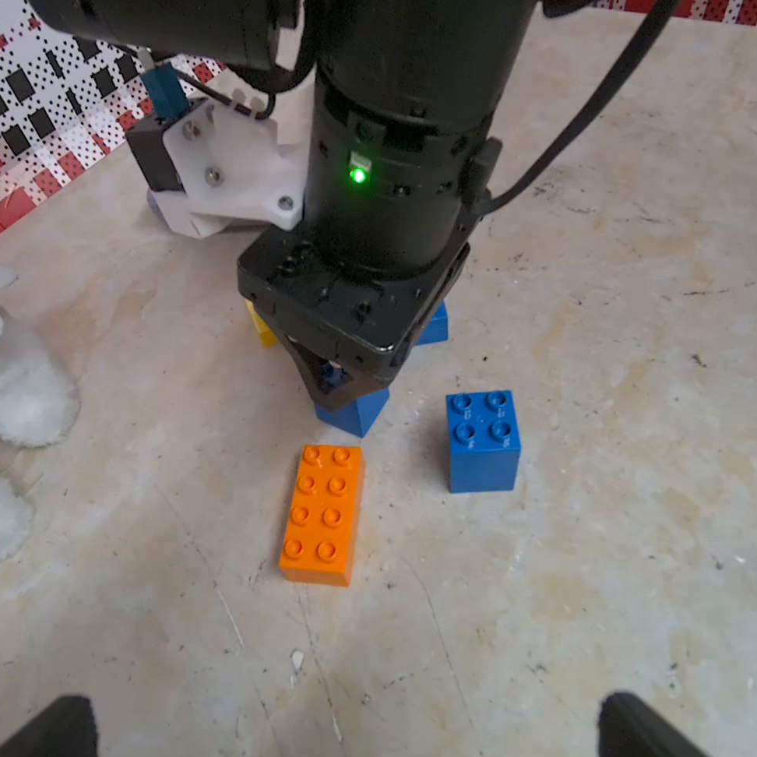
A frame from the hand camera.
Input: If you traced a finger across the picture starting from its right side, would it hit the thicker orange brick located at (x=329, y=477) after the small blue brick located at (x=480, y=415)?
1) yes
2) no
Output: 1
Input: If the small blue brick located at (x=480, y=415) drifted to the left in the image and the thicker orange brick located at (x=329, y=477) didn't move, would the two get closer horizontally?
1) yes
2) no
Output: 1
